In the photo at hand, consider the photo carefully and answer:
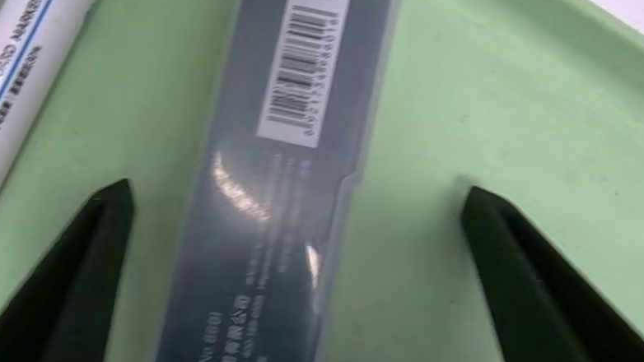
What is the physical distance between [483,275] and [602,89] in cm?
5.9

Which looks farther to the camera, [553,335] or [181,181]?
[181,181]

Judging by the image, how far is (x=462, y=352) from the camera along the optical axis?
125mm

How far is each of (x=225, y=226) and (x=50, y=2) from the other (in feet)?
0.213

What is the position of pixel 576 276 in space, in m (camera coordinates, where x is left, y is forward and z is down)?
(-0.045, 0.102, 0.017)

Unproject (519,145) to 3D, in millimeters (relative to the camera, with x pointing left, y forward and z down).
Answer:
(-46, 137, -8)

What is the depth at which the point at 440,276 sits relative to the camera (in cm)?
12.8

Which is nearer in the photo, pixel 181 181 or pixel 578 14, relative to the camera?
pixel 181 181

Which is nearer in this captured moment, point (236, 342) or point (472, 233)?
point (236, 342)

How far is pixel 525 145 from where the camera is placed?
137 mm

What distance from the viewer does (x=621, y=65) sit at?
0.144 meters

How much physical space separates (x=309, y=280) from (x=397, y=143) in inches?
1.66

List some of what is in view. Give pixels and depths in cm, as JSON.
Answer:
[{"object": "grey plastic case", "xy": [262, 211], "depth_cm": 11.0}]

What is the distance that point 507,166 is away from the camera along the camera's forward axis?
13.5cm

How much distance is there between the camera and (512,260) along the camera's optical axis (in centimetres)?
10.8

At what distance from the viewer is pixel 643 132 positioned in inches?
5.58

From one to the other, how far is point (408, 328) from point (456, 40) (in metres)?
0.070

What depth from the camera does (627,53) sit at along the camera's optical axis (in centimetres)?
14.4
